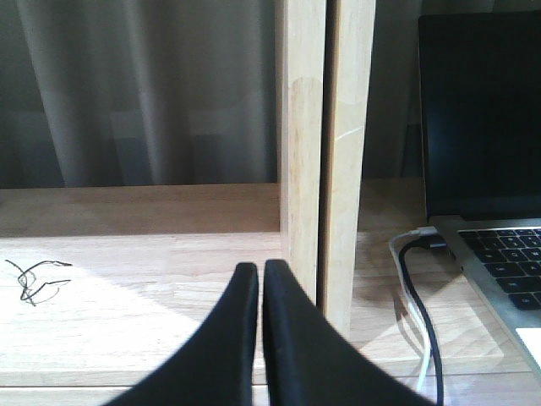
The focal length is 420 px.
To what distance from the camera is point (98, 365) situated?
299 mm

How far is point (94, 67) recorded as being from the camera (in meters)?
0.57

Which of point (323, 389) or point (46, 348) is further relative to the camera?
point (46, 348)

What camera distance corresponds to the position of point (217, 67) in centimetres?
57.5

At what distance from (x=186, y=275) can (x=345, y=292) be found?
168 millimetres

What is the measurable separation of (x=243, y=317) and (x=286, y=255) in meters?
0.20

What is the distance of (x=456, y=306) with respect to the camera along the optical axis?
1.126ft

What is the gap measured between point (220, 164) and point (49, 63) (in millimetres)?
265

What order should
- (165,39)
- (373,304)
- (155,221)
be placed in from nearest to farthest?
1. (373,304)
2. (155,221)
3. (165,39)

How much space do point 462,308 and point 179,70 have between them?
44.2 cm

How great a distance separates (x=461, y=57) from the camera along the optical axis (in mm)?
450

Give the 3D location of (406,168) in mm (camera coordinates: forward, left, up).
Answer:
(622, -216, 24)

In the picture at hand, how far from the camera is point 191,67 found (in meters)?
0.57

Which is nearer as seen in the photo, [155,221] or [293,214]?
[293,214]

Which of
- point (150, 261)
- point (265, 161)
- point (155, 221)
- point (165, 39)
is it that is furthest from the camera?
point (265, 161)

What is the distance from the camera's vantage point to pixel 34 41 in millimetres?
543

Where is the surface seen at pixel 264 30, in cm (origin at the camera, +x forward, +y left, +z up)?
(55.2, -0.4, 20.4)

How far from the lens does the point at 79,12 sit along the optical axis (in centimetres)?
54.0

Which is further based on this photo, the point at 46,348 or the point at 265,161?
the point at 265,161

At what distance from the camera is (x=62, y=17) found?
0.54 meters

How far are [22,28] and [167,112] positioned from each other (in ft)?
0.71

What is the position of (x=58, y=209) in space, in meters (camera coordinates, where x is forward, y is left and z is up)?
(0.513, 0.246, -0.030)

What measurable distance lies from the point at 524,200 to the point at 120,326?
0.42 metres
